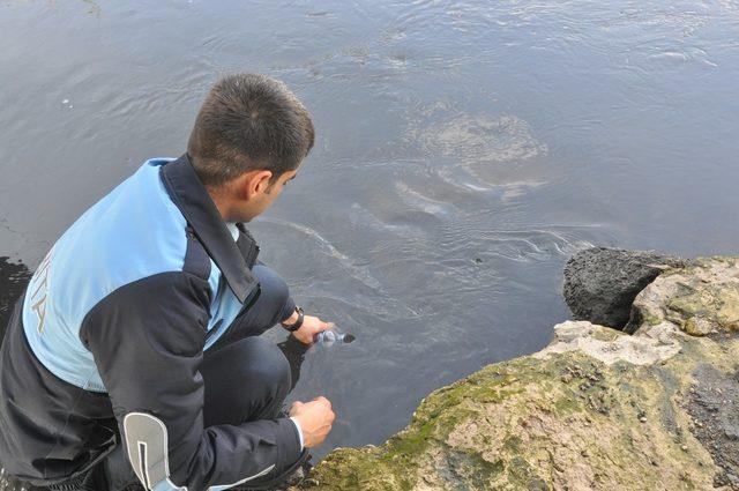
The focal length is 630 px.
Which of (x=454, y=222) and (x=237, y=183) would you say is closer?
(x=237, y=183)

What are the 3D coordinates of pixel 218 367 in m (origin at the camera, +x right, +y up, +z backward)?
(-0.61, -0.50, -2.57)

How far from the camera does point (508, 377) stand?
264cm

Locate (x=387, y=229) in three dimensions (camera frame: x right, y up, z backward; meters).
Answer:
(0.12, 0.11, -4.20)

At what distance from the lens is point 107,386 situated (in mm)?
1831

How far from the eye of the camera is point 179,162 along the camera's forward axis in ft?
6.66

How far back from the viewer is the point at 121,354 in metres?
1.75

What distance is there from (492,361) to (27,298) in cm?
230

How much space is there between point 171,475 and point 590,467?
4.70ft

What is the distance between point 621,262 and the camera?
11.9 feet

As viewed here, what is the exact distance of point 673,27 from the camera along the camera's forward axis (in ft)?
20.1

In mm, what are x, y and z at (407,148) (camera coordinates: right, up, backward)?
(286, 739, -4824)

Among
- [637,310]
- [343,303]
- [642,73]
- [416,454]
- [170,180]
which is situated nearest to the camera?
[170,180]

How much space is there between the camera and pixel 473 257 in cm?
401

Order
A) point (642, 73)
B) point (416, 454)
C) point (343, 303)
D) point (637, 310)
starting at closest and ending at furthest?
point (416, 454) → point (637, 310) → point (343, 303) → point (642, 73)

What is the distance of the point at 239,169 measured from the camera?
2.02 metres

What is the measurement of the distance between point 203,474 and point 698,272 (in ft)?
8.59

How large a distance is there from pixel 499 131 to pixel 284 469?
3375 mm

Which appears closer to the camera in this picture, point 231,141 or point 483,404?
point 231,141

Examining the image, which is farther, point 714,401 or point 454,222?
point 454,222

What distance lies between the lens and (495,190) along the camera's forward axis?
450cm

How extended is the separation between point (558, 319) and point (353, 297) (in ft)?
3.94

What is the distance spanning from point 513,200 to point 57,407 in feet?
10.5
